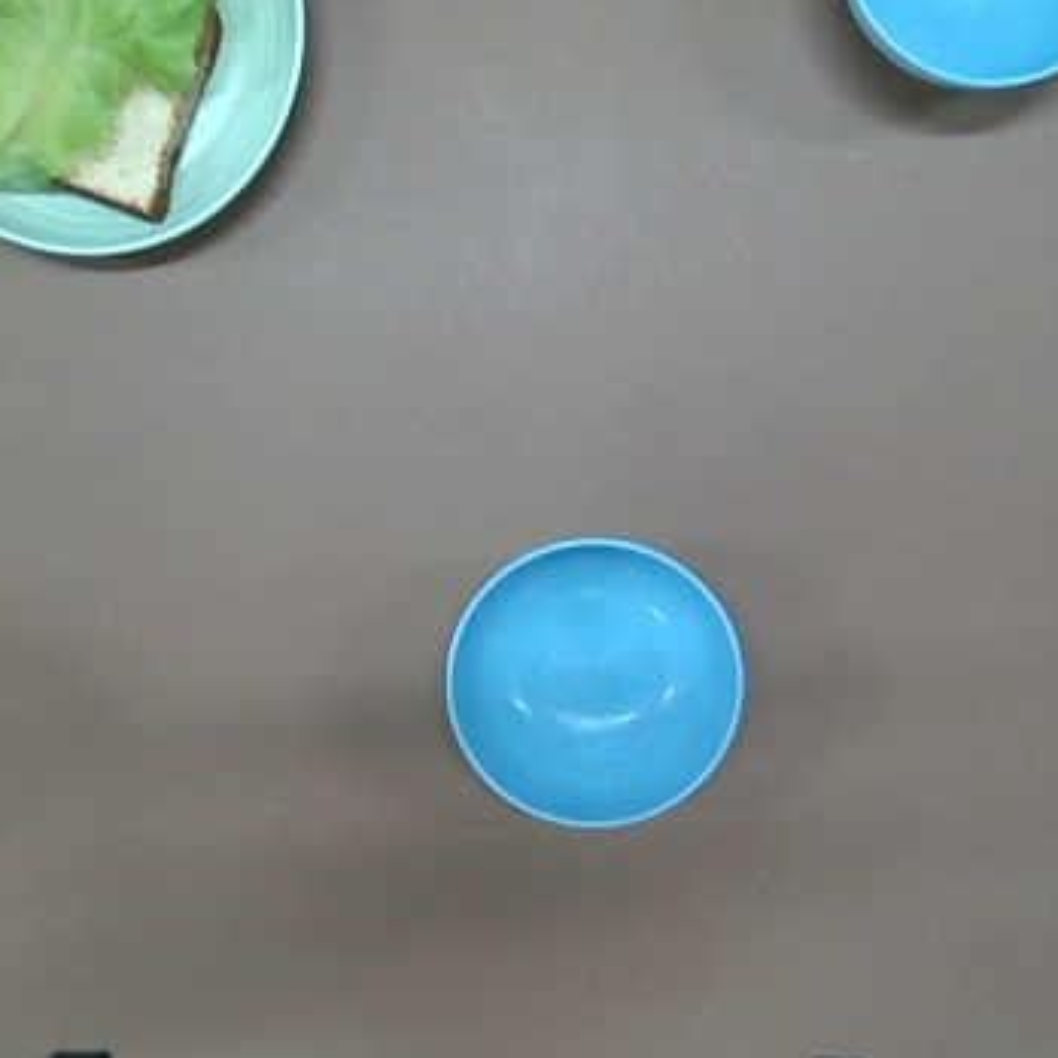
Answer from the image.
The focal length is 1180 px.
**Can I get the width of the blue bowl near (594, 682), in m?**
0.14 metres or so.

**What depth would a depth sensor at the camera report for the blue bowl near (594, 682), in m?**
Roughly 0.57 metres from the viewpoint.

